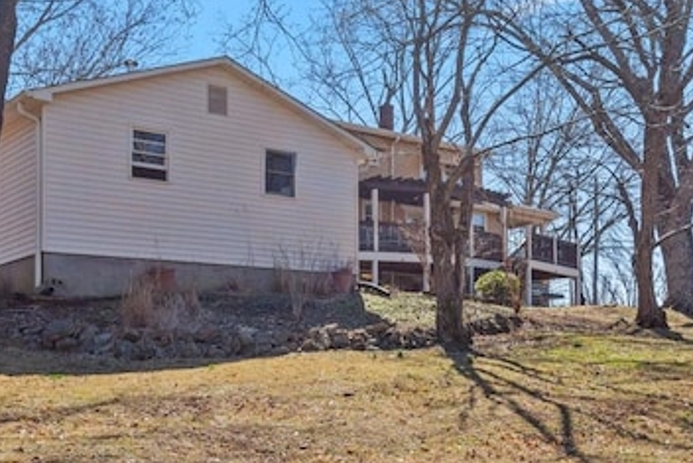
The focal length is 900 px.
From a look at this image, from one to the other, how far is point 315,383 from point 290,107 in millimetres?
9184

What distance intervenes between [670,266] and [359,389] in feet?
35.0

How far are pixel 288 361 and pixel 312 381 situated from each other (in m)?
1.36

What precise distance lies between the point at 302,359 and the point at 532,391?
2.79 m

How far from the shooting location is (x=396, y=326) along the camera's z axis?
1235 centimetres

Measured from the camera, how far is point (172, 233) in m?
15.5

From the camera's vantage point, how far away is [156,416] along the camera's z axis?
24.0 feet

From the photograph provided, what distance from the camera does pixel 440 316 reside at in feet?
38.4

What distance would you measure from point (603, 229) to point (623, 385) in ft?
92.3

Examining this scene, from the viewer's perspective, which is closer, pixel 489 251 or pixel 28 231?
pixel 28 231

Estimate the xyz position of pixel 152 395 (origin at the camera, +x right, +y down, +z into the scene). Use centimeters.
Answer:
(-178, 150, 818)

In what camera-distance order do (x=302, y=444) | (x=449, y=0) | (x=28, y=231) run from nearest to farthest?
1. (x=302, y=444)
2. (x=449, y=0)
3. (x=28, y=231)

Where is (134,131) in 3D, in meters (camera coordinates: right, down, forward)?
(-3.60, -1.69, 15.49)

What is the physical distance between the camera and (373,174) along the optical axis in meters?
26.0

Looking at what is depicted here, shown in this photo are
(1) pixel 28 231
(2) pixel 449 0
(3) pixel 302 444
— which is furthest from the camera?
(1) pixel 28 231

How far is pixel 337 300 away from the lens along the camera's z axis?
14994mm

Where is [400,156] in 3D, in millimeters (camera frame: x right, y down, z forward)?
(1603, -2197, 27077)

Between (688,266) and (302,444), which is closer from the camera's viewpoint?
(302,444)

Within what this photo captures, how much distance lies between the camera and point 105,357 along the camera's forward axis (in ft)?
35.3

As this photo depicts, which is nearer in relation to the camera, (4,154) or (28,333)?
(28,333)

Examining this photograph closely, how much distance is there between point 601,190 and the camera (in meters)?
22.9

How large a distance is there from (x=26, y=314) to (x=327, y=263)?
5.91 m

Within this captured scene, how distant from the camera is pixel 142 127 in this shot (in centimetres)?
1553
